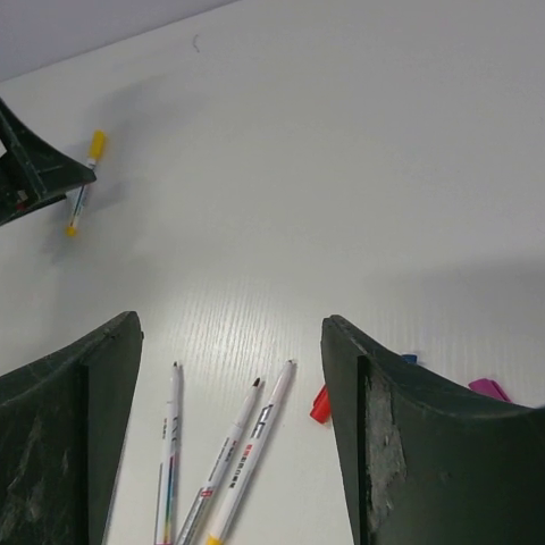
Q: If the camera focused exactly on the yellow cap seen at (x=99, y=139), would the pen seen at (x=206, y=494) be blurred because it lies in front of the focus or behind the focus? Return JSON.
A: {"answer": "in front of the focus"}
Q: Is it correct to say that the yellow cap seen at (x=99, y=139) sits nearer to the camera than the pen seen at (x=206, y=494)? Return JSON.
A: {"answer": "no"}
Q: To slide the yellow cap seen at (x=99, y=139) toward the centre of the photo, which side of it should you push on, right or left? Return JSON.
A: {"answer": "left"}
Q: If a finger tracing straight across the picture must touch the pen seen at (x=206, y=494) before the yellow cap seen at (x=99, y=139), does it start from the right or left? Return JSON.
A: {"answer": "right"}
